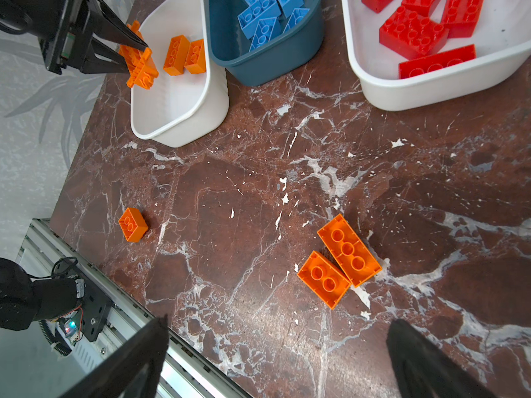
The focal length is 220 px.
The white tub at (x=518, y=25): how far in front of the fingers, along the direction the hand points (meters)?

It's 0.201 meters.

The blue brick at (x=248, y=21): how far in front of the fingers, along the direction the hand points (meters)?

It's 0.379 meters.

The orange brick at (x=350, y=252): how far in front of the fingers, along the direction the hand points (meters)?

It's 0.122 meters.

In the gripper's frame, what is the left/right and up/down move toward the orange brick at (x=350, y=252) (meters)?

It's 0.081 meters to the right and 0.061 meters down in the gripper's frame.

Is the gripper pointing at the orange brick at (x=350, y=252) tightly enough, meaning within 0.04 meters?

No.

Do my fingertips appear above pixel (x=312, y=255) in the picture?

No.

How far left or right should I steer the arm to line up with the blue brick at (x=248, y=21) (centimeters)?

Should be 3.6 centimeters to the left.

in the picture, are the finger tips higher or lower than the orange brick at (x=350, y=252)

The finger tips are lower in the picture.

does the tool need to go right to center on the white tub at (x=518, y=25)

Yes.

